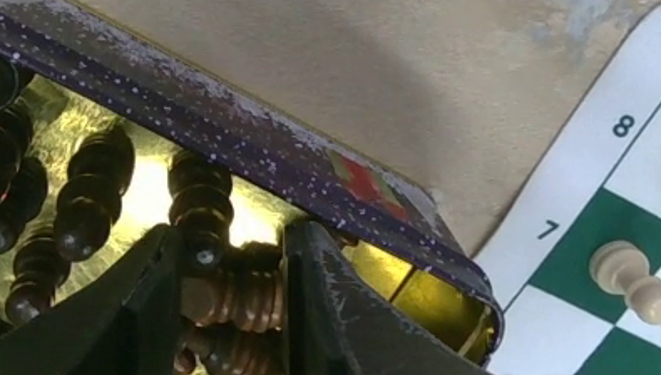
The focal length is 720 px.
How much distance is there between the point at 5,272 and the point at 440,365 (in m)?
0.15

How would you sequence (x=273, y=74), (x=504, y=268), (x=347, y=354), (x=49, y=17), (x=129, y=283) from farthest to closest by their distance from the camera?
1. (x=504, y=268)
2. (x=273, y=74)
3. (x=49, y=17)
4. (x=129, y=283)
5. (x=347, y=354)

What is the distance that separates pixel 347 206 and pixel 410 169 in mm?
56

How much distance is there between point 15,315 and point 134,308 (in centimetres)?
9.0

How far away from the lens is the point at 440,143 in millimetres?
202

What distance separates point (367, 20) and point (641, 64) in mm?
79

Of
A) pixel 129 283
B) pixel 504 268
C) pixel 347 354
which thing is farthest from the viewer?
pixel 504 268

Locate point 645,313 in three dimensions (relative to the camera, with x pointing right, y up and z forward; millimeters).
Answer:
(85, -34, 205)

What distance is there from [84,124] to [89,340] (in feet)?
0.34

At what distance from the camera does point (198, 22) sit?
0.18m

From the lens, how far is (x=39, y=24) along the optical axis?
131mm

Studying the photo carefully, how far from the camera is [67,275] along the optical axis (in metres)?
0.19

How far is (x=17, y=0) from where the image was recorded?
0.456ft

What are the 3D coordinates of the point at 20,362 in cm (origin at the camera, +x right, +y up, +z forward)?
(-3.4, -1.9, 7.8)

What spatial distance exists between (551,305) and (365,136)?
0.276 ft

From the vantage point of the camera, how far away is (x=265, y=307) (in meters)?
0.19

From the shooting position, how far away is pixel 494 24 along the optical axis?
191mm

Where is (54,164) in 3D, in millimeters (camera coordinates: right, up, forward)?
(-71, 6, 181)

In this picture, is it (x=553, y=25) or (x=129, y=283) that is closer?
(x=129, y=283)

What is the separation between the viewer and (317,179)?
153mm

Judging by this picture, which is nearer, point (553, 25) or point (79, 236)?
point (79, 236)

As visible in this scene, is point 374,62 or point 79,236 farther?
point 374,62

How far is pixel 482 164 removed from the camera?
208 millimetres
